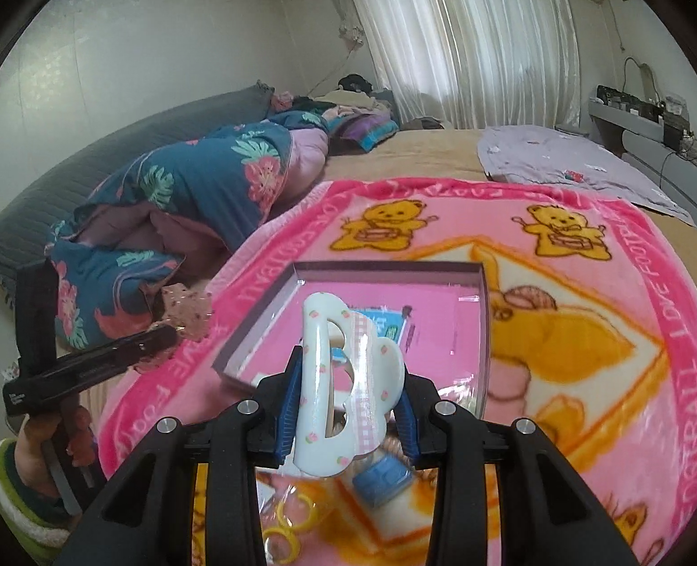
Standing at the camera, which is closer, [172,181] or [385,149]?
[172,181]

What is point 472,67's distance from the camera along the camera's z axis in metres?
1.681

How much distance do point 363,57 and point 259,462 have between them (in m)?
2.960

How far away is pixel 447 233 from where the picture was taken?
1.572 feet

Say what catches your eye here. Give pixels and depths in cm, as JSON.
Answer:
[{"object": "floral duvet", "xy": [191, 181], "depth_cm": 47.5}, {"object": "pink teddy-bear blanket", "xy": [573, 306], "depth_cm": 27.7}, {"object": "bed", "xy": [438, 154], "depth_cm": 95.0}]

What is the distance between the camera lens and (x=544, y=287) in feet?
1.042

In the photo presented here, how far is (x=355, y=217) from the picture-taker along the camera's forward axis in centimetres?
61.7

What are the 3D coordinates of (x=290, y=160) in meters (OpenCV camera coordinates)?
(-0.148, -0.318, 0.651)

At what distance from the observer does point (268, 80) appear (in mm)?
1866

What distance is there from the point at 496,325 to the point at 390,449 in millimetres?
195

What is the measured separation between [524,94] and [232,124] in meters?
2.458

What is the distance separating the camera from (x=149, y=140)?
1.003 meters

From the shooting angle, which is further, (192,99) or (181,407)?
(192,99)

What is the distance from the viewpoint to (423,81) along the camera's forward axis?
2.002m

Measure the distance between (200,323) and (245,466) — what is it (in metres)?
0.196

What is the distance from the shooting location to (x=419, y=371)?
0.903 ft

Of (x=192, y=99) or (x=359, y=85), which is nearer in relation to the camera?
(x=192, y=99)

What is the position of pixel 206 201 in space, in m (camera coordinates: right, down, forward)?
(-0.294, -0.171, 0.502)
